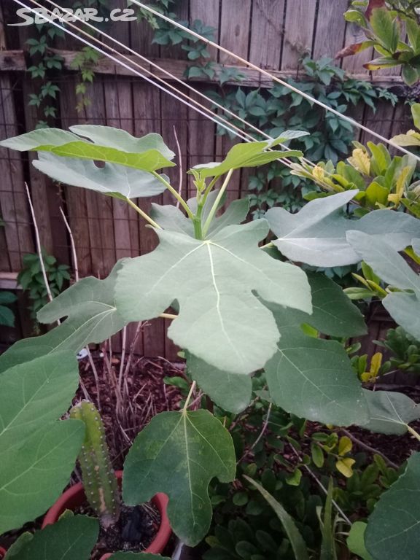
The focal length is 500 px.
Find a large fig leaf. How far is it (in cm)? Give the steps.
Location: (214, 294)
Endpoints: (118, 275), (309, 311)
Size in the image = sqrt((309 - 118)^2 + (311 - 275)^2) = 194 px
True size: about 19.3 cm
Distance = focal length * true size / size in the image = 500 * 19.3 / 194 = 49.7 cm
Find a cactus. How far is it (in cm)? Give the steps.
Location: (96, 465)
Endpoints: (83, 401), (108, 526)
Size in the image = sqrt((108 - 83)^2 + (526 - 401)^2) = 127 px
True size: about 24.0 cm
Distance = focal length * true size / size in the image = 500 * 24.0 / 127 = 94.5 cm
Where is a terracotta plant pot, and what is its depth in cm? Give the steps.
Location: (80, 498)
Endpoints: (54, 504), (169, 526)
Size in the image = sqrt((169 - 54)^2 + (526 - 504)^2) = 117 px
True size: about 22.7 cm
Distance = focal length * true size / size in the image = 500 * 22.7 / 117 = 97.0 cm
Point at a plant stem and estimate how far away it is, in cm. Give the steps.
Location: (216, 203)
Endpoints: (203, 235), (232, 169)
Size in the image = sqrt((232 - 203)^2 + (235 - 169)^2) = 72 px
True size: about 9.7 cm
Distance = focal length * true size / size in the image = 500 * 9.7 / 72 = 67.4 cm
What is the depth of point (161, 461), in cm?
63.6
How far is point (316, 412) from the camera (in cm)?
54.9
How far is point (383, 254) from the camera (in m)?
0.535
